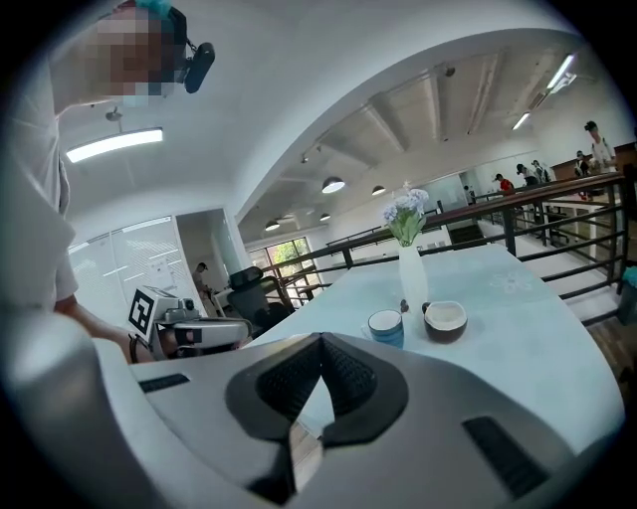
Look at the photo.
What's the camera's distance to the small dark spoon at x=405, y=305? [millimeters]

Approx. 287 millimeters

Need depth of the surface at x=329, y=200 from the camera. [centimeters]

Approx. 666 centimeters

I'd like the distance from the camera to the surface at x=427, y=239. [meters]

Approx. 5.33 meters

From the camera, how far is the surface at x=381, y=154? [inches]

Approx. 188 inches

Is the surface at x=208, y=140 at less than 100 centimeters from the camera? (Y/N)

N

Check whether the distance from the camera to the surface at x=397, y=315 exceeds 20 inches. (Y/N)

N

